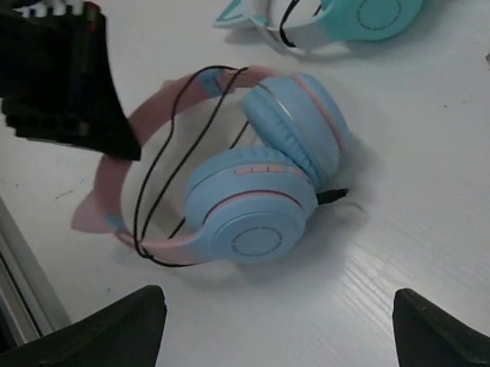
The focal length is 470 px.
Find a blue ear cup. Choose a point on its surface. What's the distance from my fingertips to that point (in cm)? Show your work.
Where the fingertips would meet: at (276, 297), depth ≈ 14.9 cm
Blue ear cup: at (251, 200), depth ≈ 28.8 cm
Forward = object depth − fingertip depth = 28.8 − 14.9 = 13.9 cm
Right of the fingertips ≈ -2.1 cm
Down from the fingertips ≈ -4.2 cm
Total distance = √(forward² + right² + down²) = √(13.9² + (-2.1)² + (-4.2)²) = 14.7 cm
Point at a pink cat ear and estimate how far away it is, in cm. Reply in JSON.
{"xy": [89, 220], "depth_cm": 37.9}
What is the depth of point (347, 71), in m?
0.395
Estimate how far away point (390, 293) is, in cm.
31.0
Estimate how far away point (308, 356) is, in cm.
31.7
